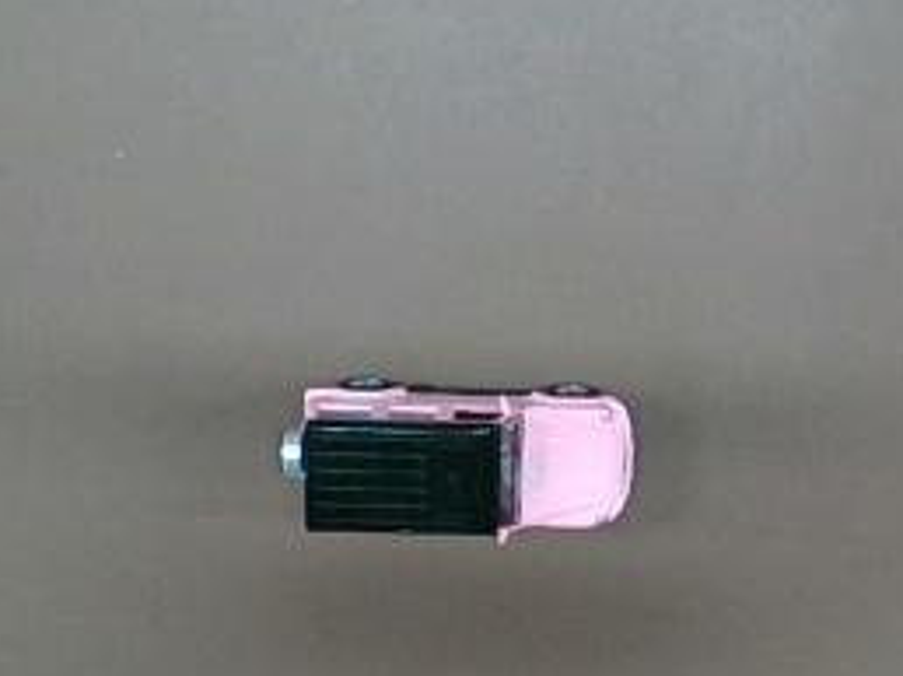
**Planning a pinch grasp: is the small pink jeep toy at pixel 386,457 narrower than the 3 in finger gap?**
yes

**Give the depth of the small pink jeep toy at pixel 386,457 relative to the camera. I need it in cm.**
I'd say 48.7 cm.

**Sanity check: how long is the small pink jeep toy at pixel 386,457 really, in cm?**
About 13.0 cm, I think.

